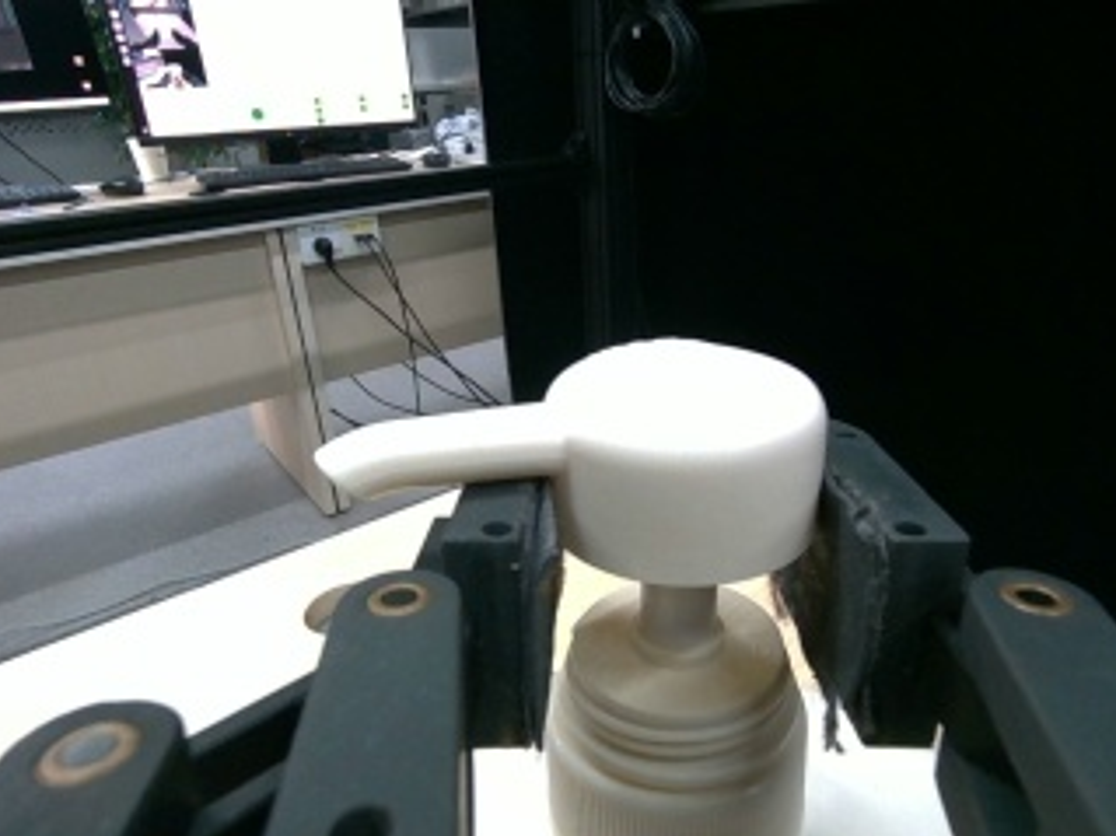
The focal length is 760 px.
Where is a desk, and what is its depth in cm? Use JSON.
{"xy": [78, 330], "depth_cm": 133.5}
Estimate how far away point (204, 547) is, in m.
1.71
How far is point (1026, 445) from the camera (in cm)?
101.5
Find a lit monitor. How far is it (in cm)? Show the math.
Pixel: (271, 61)
Opposite edges: (131, 69), (407, 69)
Size in the image = 407 - 131 = 276 px
Real size ≈ 57.6 cm
Distance = focal length × real size / size in the image = 760 × 57.6 / 276 = 158.6 cm
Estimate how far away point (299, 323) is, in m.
1.58
